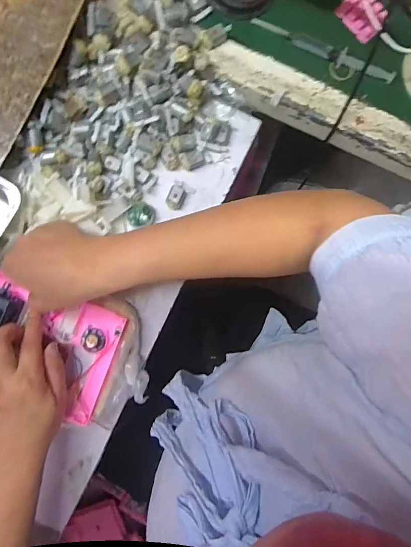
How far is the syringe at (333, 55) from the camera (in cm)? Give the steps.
Opposite edges: (252, 24), (396, 77)
Actual size: about 19.7 cm
Size in pixels = sqrt((396 - 252)^2 + (77 - 24)^2) = 153 px
Focal length: about 370 px
Depth = focal length * actual size / size in pixels = 370 * 19.7 / 153 = 47.6 cm
